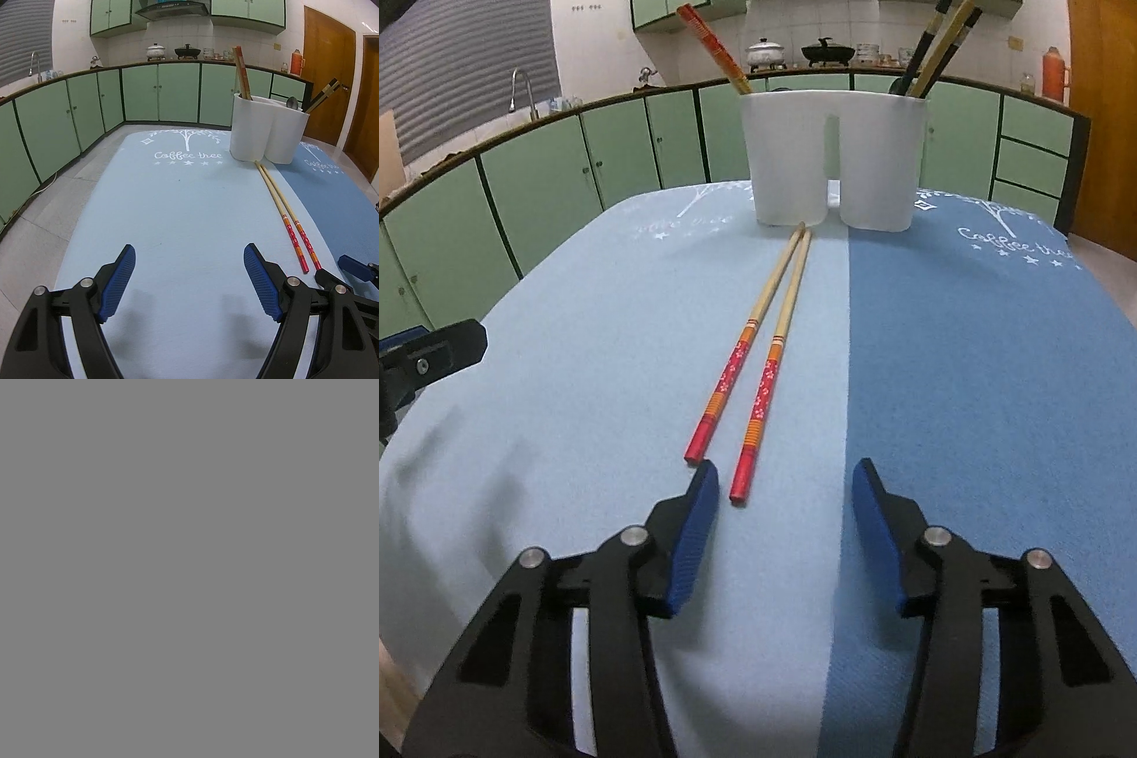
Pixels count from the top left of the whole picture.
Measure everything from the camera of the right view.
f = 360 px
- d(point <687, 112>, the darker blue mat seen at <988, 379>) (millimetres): 2217
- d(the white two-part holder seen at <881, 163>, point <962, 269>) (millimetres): 106
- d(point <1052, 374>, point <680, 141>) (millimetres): 2145
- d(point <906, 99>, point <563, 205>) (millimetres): 1487
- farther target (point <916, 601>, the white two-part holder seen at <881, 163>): white two-part holder seen at <881, 163>
